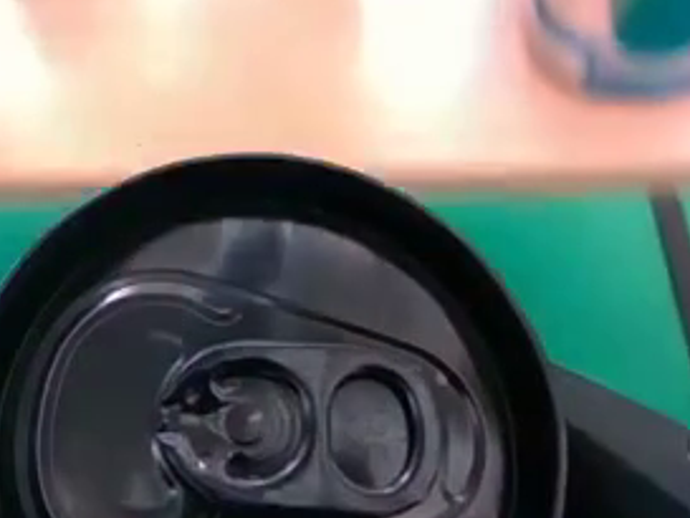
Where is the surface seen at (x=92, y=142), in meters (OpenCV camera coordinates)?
(-0.073, -0.034, 0.229)

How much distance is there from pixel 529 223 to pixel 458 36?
0.452 ft

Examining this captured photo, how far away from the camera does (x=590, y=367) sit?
0.341 metres

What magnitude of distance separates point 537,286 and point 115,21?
202mm

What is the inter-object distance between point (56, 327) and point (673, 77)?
18.8 centimetres

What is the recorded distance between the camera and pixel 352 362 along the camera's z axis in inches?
3.47

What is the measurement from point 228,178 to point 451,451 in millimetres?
38

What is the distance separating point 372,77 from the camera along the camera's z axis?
245 millimetres

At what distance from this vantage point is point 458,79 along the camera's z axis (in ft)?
0.799

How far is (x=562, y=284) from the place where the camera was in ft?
1.174

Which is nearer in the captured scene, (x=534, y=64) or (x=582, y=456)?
(x=582, y=456)

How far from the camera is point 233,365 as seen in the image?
0.283ft

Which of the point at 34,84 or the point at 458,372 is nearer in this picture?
the point at 458,372

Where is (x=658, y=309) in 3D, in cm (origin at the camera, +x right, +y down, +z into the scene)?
(12.0, 1.9, 35.3)

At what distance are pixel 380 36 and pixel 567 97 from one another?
5.5 centimetres

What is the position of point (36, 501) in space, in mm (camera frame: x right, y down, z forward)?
(-31, 25, 80)

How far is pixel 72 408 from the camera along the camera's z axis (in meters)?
0.085

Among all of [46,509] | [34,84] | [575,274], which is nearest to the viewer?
[46,509]

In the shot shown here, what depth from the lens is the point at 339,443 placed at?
8.7cm

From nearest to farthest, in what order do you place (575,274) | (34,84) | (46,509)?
1. (46,509)
2. (34,84)
3. (575,274)

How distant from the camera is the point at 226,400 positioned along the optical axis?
85 mm

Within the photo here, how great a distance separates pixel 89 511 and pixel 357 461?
28 millimetres

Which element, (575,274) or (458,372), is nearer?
(458,372)
